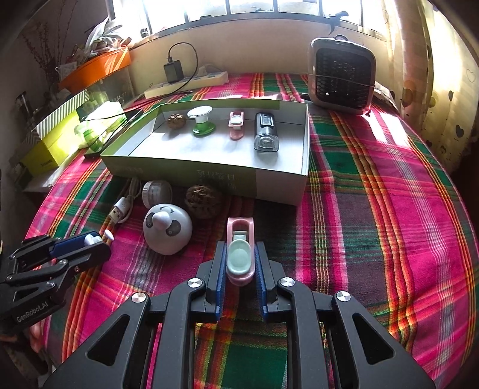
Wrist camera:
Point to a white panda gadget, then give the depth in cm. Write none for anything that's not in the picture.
(168, 229), 12.9 cm
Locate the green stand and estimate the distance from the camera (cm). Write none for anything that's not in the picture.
(202, 121), 22.7 cm
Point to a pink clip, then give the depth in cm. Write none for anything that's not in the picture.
(239, 254), 10.8 cm
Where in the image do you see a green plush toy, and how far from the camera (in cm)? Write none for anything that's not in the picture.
none
